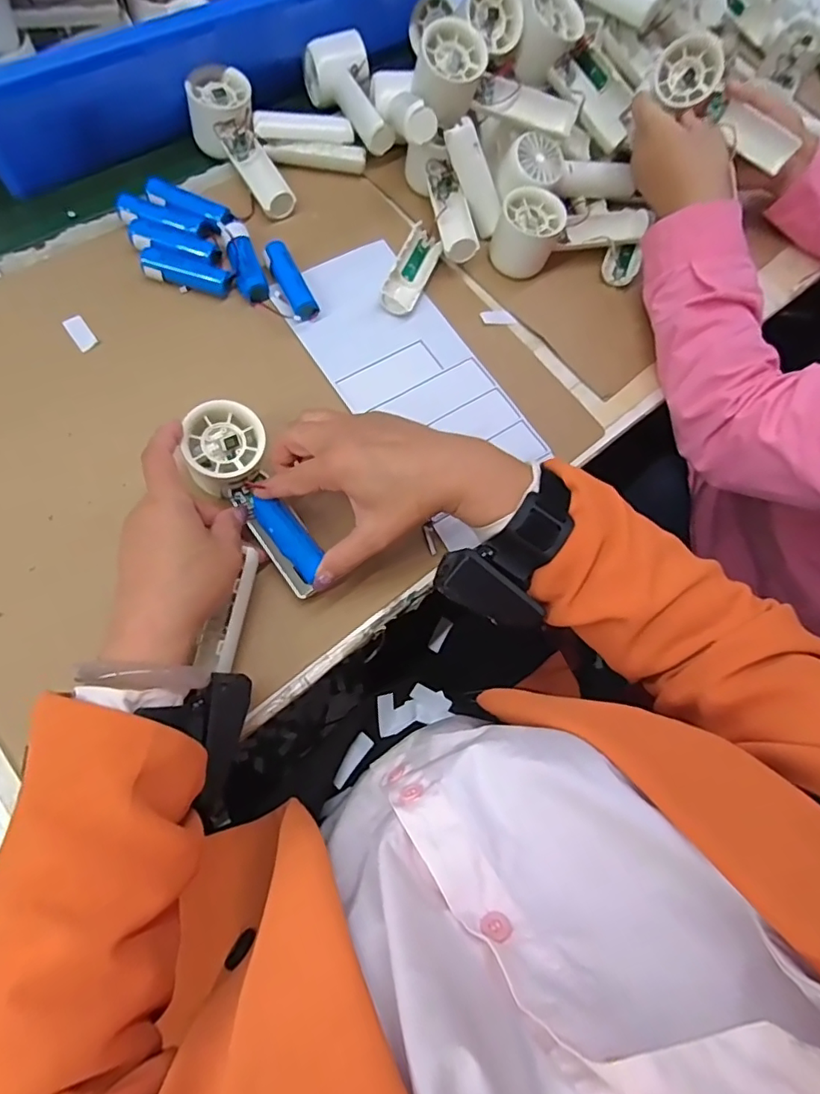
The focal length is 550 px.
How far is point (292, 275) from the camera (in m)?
0.474
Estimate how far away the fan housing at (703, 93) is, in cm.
50.9
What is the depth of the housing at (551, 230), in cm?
52.4
